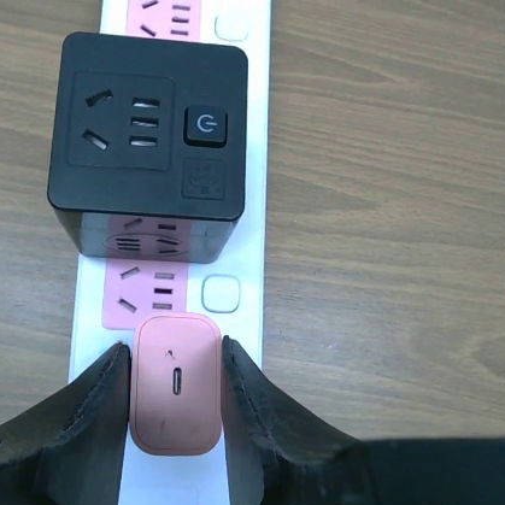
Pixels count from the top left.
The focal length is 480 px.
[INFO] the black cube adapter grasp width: 0.06 meters.
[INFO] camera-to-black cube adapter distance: 0.14 meters.
